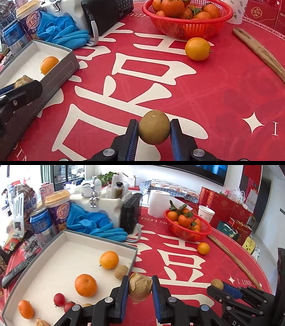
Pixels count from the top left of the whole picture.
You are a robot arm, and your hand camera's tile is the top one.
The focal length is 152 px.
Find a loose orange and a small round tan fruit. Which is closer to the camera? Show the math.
Loose orange: pixel (197, 49), depth ≈ 19.3 cm
Small round tan fruit: pixel (154, 132), depth ≈ 10.7 cm
Depths: 10.7 < 19.3
Closer to the camera: small round tan fruit
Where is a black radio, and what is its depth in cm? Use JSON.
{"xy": [109, 6], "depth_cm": 29.1}
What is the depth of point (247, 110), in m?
0.149
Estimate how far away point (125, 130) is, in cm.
15.2
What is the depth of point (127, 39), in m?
0.278
